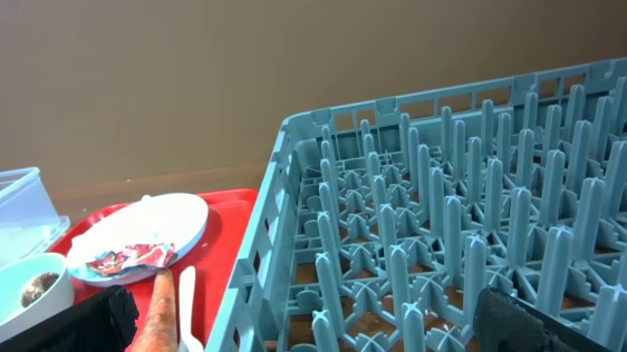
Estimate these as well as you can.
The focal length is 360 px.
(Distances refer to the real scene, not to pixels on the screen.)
Report the point-to-point distance between the spot at (71, 166) and the spot at (461, 338). Answer in a sentence.
A string stretched from the spot at (71, 166) to the spot at (461, 338) would measure 752 mm.
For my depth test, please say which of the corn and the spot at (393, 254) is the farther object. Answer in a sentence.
I can't spot any corn.
